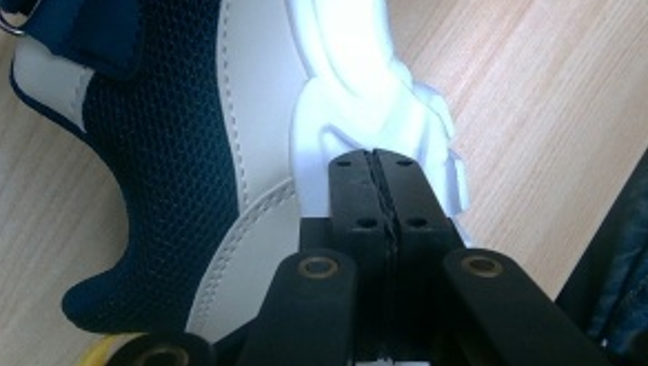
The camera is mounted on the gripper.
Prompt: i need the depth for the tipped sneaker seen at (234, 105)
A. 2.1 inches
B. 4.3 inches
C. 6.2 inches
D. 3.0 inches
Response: B.

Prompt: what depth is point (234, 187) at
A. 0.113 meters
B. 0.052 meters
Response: A.

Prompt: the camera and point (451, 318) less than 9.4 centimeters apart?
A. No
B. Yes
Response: B.

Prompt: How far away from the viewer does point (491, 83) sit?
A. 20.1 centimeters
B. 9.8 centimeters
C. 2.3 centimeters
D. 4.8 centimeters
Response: A.

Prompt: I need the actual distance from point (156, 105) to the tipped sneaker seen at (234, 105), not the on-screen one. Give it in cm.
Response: 1.7 centimeters

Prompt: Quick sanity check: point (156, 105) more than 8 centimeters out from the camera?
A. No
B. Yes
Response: B.

